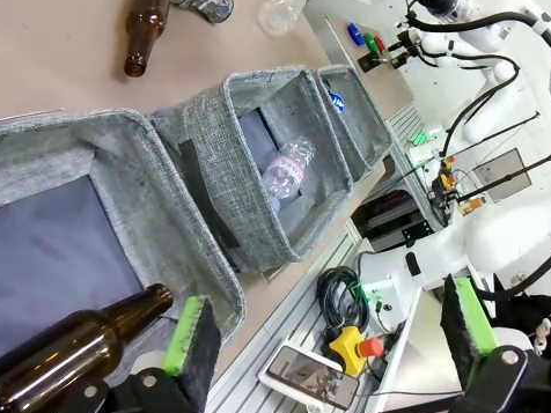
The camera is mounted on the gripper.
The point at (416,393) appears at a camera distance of 80.9 cm.
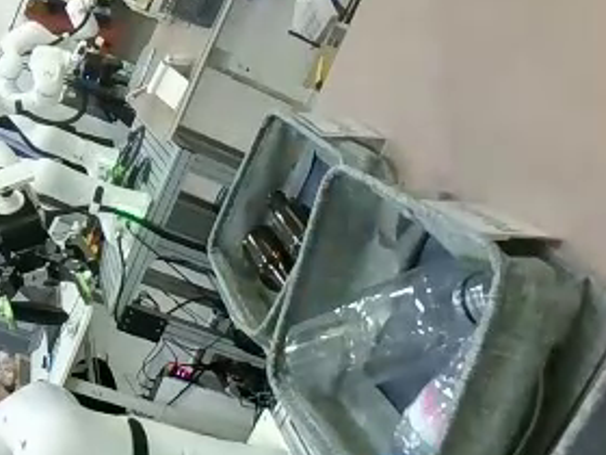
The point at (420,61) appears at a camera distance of 89.1 cm.
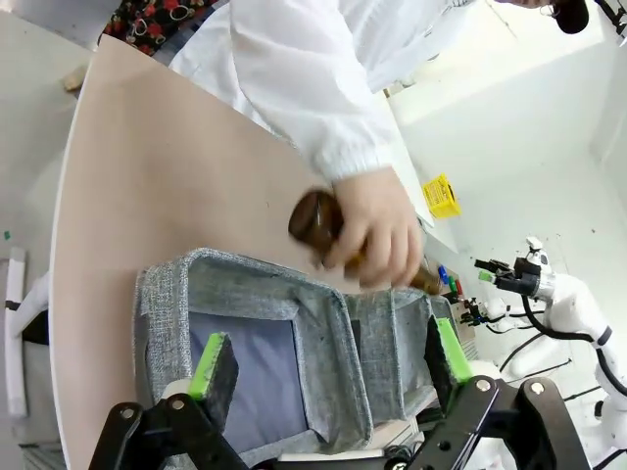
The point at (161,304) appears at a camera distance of 26.7 cm.
